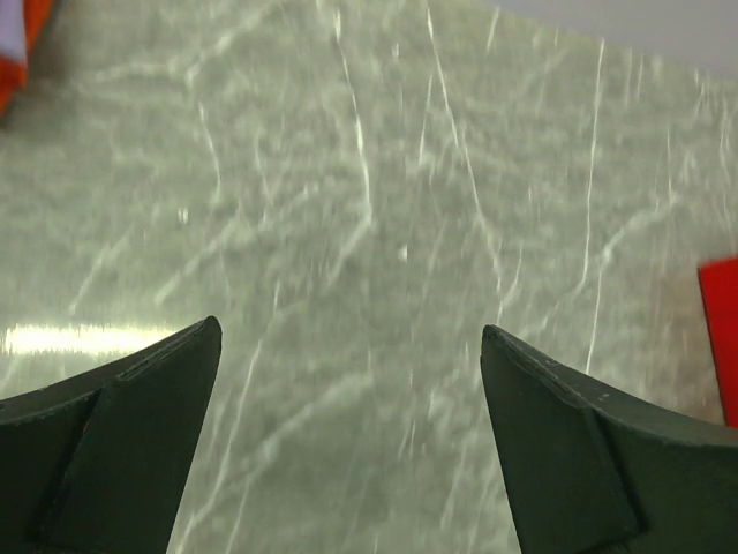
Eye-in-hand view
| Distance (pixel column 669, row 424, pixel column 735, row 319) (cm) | 50.9 |
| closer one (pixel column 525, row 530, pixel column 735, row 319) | pixel column 525, row 530 |
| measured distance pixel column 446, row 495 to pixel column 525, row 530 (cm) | 27.2 |
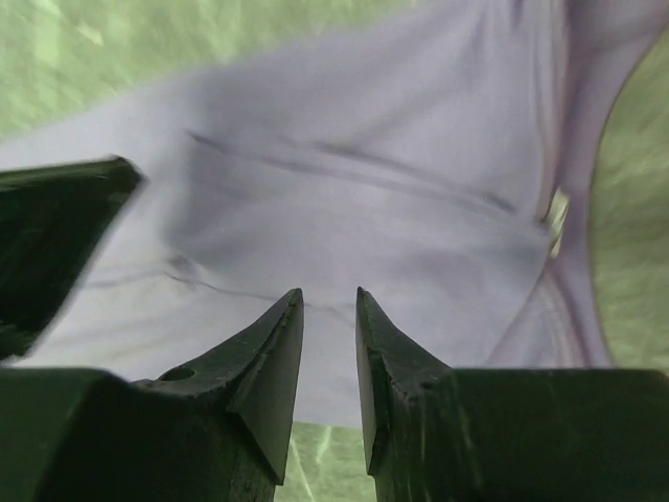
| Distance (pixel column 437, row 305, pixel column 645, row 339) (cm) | 9.2 |
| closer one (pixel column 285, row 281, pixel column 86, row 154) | pixel column 285, row 281 |
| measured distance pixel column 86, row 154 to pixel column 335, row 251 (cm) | 20.5 |
